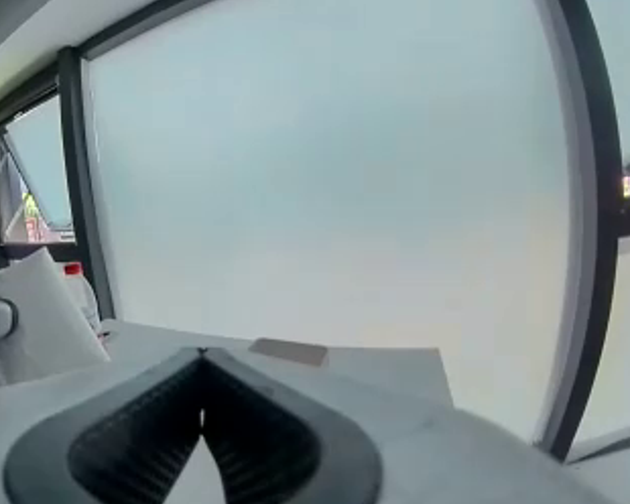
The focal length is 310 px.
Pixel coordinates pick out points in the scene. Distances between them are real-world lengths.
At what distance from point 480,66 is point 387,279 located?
62.4cm

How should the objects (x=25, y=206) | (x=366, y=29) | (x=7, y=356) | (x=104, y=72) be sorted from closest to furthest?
(x=7, y=356) → (x=366, y=29) → (x=104, y=72) → (x=25, y=206)

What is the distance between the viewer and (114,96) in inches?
35.27

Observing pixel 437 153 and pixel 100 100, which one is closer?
pixel 437 153

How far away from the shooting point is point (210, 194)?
0.94 m

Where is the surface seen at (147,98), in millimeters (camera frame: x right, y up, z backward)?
(-569, 544, -883)

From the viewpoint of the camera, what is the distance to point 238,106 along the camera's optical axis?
0.85 m

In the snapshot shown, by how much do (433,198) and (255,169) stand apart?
509 mm

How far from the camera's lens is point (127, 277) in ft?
3.57

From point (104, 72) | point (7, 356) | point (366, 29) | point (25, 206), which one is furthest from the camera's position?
point (25, 206)

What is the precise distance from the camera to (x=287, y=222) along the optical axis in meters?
0.92

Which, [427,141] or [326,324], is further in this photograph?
[326,324]

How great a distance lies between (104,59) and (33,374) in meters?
1.28

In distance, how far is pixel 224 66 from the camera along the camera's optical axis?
2.700ft

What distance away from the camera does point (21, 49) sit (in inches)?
25.11

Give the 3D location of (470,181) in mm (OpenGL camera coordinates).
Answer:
(418, 169, -821)

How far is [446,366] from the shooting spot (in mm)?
962

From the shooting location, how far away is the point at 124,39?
811 millimetres

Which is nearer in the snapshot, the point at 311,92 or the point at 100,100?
the point at 311,92

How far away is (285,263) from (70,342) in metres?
0.80

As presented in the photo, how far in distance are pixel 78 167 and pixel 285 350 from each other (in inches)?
40.29

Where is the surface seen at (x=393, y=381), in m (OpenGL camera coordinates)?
(0.127, -0.200, -0.499)

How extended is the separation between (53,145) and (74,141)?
0.29 metres
